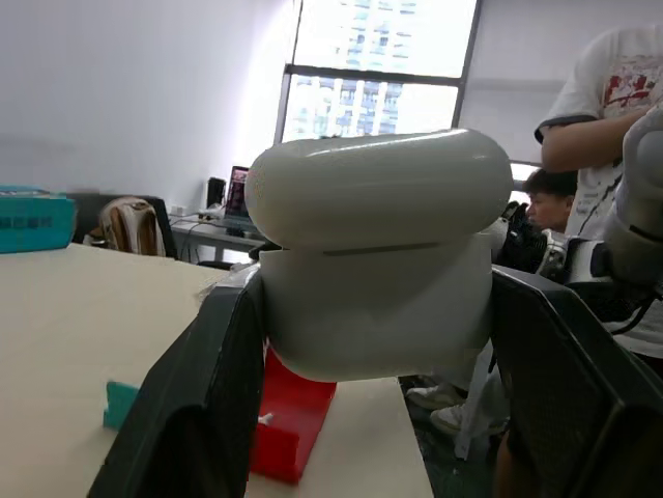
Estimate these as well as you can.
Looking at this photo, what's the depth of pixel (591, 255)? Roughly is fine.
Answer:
35 cm
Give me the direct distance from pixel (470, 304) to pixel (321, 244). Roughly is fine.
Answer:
3 cm
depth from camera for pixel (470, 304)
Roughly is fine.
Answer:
9 cm
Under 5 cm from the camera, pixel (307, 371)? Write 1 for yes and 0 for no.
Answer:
0
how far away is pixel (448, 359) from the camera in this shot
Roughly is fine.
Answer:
9 cm
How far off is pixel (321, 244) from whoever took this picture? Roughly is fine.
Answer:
8 cm
